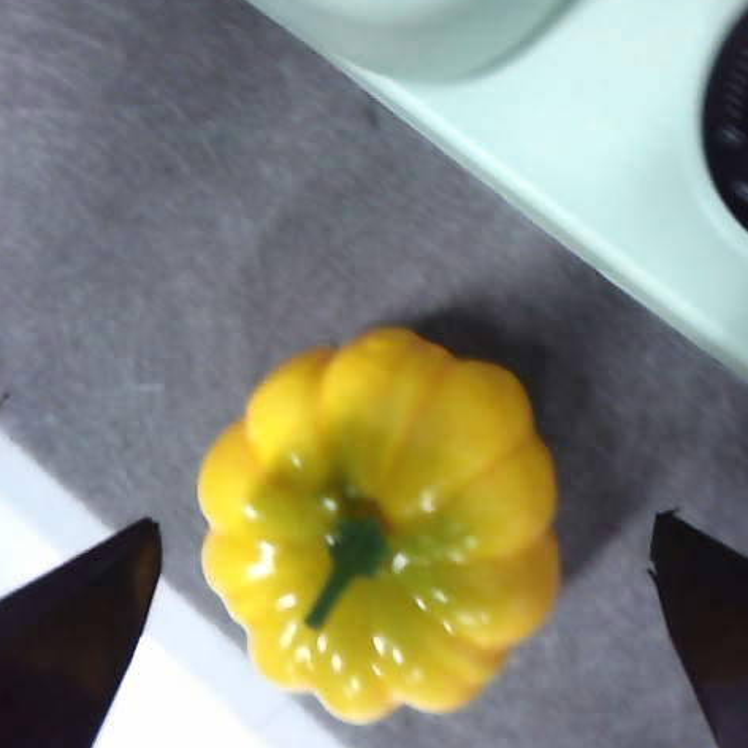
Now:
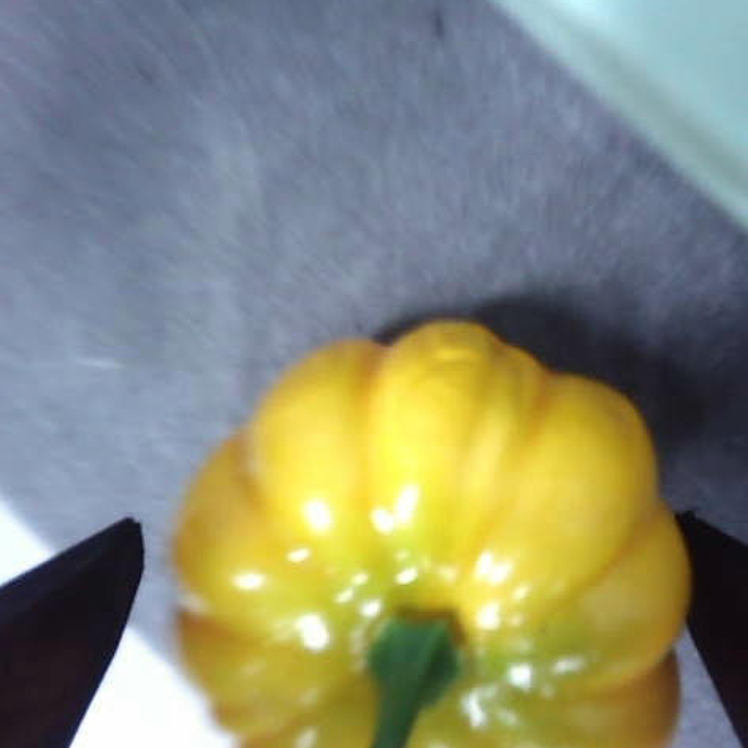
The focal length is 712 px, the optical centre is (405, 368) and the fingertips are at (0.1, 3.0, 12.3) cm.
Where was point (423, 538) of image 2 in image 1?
[361, 466]
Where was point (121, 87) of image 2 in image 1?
[151, 181]
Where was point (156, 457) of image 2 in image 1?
[192, 456]
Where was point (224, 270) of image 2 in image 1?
[234, 309]
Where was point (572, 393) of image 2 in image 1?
[468, 368]
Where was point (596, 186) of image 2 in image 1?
[495, 225]
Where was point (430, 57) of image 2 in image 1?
[368, 142]
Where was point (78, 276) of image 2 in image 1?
[129, 323]
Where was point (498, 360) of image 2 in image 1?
[413, 348]
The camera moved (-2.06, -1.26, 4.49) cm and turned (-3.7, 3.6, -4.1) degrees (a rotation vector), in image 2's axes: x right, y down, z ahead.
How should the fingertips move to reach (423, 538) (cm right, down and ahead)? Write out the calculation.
Same point in image 1: (361, 466)
Lens distortion: small
Corrected for the turn = (361, 466) rotated by (3.7, -3.6, 4.1) degrees = (311, 415)
Shift in y = 415 - 538 = -123 px
Pixels from centre = 415 - 368 = 47 px
Depth = (focal length * move down - pixels from centre * move ahead) / shift = (712 * (-1.26) - 47 * 4.49) / (-123) = (-897.12 - 211.03) / (-123) = -1108.15 / (-123) = 9.0 cm
Right of the camera = (x - centre x) * depth / focal length = (423 - 405) * 9.0 / 712 = 0.2 cm
Down from the camera = (y - centre y) * depth / focal length = (538 - 368) * 9.0 / 712 = 2.1 cm
From the fingertips = (right, down, depth) - fingertips = (0.2, 2.1, 9.0) - (0.1, 3.0, 12.3) = (0.1, -0.9, -3.3) cm
Between the fingers? no
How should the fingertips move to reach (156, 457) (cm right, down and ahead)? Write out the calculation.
Same point in image 1: (192, 456)
Lens distortion: small
Corrected for the turn = (192, 456) rotated by (3.7, -3.6, 4.1) degrees = (139, 394)
Shift in y = 394 - 457 = -63 px
Pixels from centre = 394 - 368 = 26 px
Depth = (focal length * move down - pixels from centre * move ahead) / shift = (712 * (-1.26) - 26 * 4.49) / (-63) = (-897.12 - 116.74) / (-63) = -1013.86 / (-63) = 16.1 cm
Right of the camera = (x - centre x) * depth / focal length = (156 - 405) * 16.1 / 712 = -5.6 cm
Down from the camera = (y - centre y) * depth / focal length = (457 - 368) * 16.1 / 712 = 2.0 cm
From the fingertips = (right, down, depth) - fingertips = (-5.6, 2.0, 16.1) - (0.1, 3.0, 12.3) = (-5.7, -1.0, 3.8) cm
Between the fingers? no
